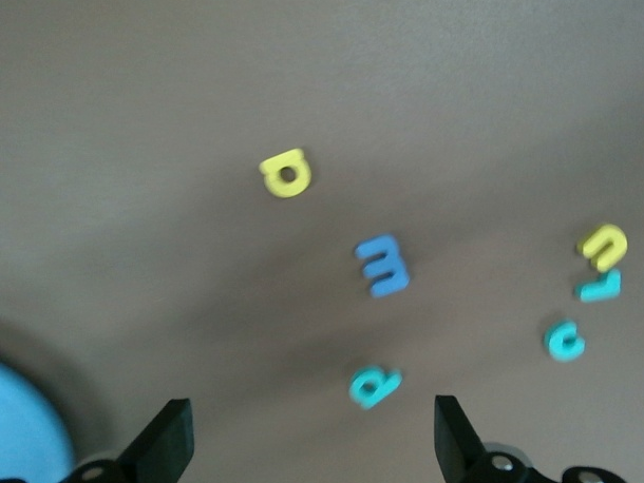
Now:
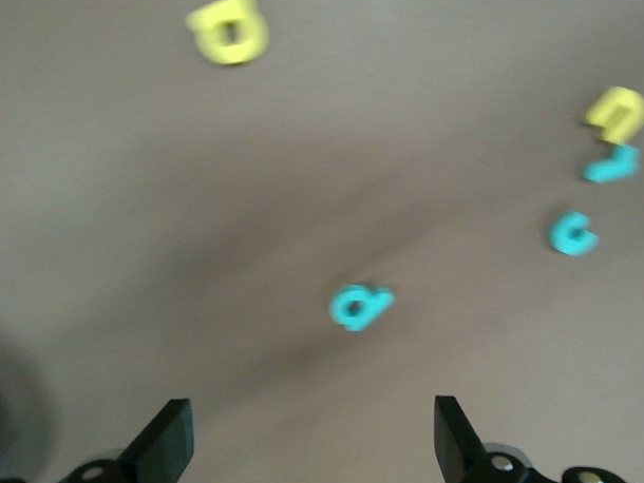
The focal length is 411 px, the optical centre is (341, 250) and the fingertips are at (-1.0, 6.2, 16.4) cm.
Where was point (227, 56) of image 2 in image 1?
[283, 192]
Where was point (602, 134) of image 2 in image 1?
[589, 260]
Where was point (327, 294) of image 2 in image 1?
[350, 374]
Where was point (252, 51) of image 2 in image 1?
[299, 187]
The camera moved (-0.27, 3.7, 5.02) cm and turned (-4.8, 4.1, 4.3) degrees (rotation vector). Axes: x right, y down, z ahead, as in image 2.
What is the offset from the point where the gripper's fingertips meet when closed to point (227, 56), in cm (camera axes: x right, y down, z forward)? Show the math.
Same point in image 1: (283, 192)
Lens distortion: small
With the camera's turn undone = (283, 192) rotated by (4.8, -4.1, -4.3) degrees = (246, 161)
Shift in y = 161 - 56 = 105 px
Pixels from centre = 161 - 250 = -89 px
Depth = (focal length * move down - pixels from centre * move ahead) / shift = (411 * 3.7 - (-89) * 5.02) / 105 = (1520.7 - (-446.78)) / 105 = 1967.48 / 105 = 18.7 cm
Right of the camera: about -5.3 cm
Down from the camera: about -9.0 cm
From the fingertips = (right, down, depth) - fingertips = (-5.3, -9.0, 18.7) - (-1.0, 6.2, 16.4) = (-4.3, -15.2, 2.3) cm
If I closed now, would that point be between the fingertips? no
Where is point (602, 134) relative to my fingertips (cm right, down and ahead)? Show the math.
Same point in image 1: (589, 260)
Lens distortion: small
With the camera's turn undone = (589, 260) rotated by (4.8, -4.1, -4.3) degrees = (550, 209)
Shift in y = 209 - 134 = 75 px
Pixels from centre = 209 - 250 = -41 px
Depth = (focal length * move down - pixels from centre * move ahead) / shift = (411 * 3.7 - (-41) * 5.02) / 75 = (1520.7 - (-205.82)) / 75 = 1726.52 / 75 = 23.0 cm
Right of the camera: about 14.8 cm
Down from the camera: about -6.6 cm
From the fingertips = (right, down, depth) - fingertips = (14.8, -6.6, 23.0) - (-1.0, 6.2, 16.4) = (15.8, -12.8, 6.6) cm
If I closed now, would that point be between the fingertips? no
